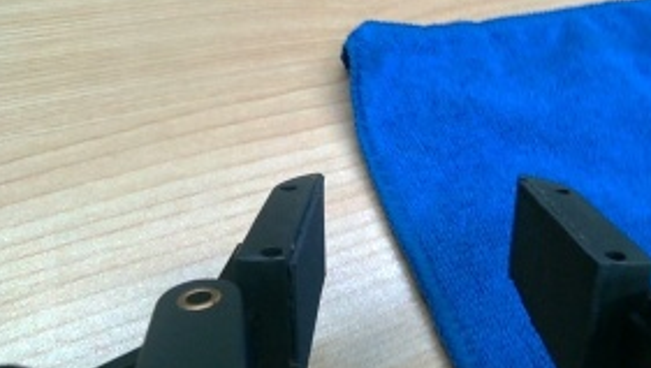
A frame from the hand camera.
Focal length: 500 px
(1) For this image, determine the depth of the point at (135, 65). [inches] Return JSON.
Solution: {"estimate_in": 7.6}
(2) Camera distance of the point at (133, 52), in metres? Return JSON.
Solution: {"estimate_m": 0.198}
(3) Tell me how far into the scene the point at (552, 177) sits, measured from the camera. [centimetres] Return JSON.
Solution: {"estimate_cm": 16.6}
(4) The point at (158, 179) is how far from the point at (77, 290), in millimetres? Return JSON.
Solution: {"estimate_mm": 40}
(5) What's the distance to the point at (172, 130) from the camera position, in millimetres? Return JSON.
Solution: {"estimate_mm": 175}
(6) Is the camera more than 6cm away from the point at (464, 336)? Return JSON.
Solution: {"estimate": true}
